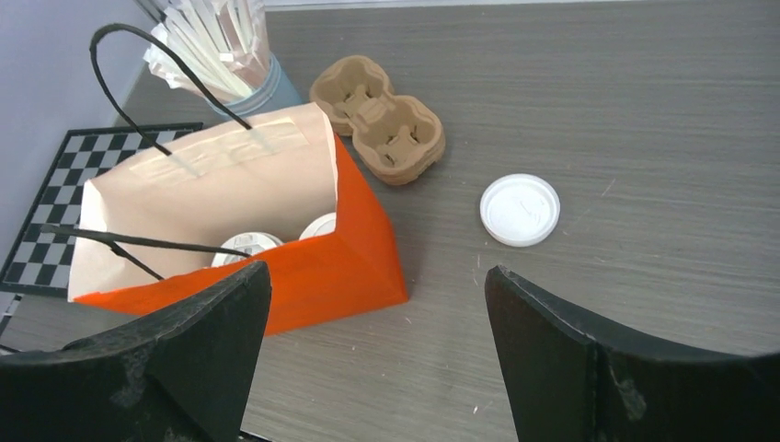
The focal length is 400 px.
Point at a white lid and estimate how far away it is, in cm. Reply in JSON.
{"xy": [521, 203], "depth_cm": 49.2}
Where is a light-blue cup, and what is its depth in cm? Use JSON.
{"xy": [277, 96], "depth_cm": 51.3}
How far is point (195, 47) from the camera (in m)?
0.494
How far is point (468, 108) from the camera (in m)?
0.587
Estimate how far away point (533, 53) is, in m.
0.596
